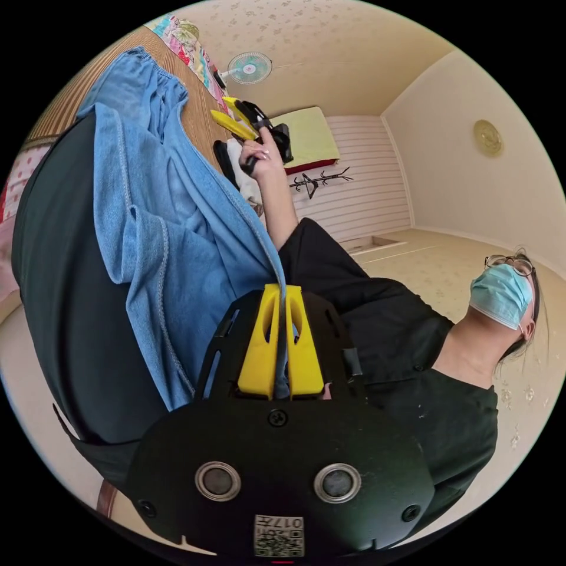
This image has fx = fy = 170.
Prompt: Where along the depth axis is point (426, 222), counting from the camera in m?
Response: About 2.58 meters.

Prompt: What's the range from the camera to point (400, 192) in m?
Response: 2.81 meters from the camera.

Prompt: Where along the depth axis is point (356, 183), counting from the camera in m?
Response: The depth is 2.80 meters.

Prompt: Give the depth of point (399, 171) relative to the camera. Report lengths in m.
Response: 2.62 meters from the camera.

Prompt: What's the camera's distance to point (328, 168) in m?
Response: Roughly 2.69 meters.

Prompt: What's the depth to point (348, 160) in m?
Response: Its depth is about 2.60 meters.

Prompt: Estimate the camera's range to point (377, 207). Report lengths in m.
Response: Estimated at 2.98 meters.

